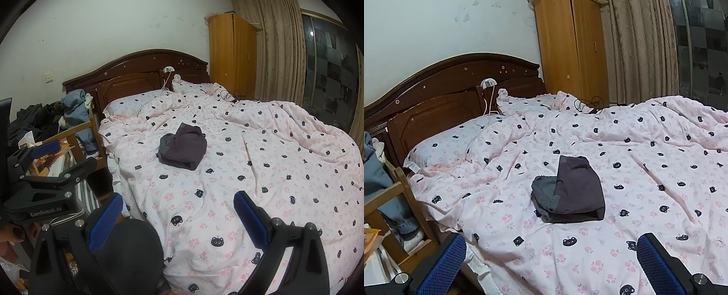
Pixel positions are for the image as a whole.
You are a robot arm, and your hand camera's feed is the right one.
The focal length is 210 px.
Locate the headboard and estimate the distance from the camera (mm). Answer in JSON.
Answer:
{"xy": [455, 98], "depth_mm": 1240}

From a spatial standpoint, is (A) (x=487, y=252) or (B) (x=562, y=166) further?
(B) (x=562, y=166)

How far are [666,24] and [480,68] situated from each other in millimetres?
1853

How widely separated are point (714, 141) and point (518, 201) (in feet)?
3.01

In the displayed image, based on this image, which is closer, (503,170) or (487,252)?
(487,252)

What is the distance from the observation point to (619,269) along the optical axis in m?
0.32

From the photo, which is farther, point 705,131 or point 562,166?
point 705,131

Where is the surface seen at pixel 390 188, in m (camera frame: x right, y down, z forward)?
(-0.458, 0.103, 0.461)

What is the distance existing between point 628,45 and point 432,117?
79.28 inches

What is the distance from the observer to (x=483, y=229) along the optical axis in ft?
1.51

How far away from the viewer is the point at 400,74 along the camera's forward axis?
38.38 inches

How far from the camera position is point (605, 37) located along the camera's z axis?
6.797ft

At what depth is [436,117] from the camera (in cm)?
112.5

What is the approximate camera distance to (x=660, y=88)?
6.117 feet

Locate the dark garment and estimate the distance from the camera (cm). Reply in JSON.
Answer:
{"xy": [571, 190], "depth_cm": 49.6}

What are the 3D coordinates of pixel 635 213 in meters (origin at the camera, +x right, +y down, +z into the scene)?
(0.233, 0.167, 0.473)

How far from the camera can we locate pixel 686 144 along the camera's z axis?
2.650 ft

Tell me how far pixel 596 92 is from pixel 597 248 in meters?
1.90

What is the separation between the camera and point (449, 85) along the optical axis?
4.029 feet
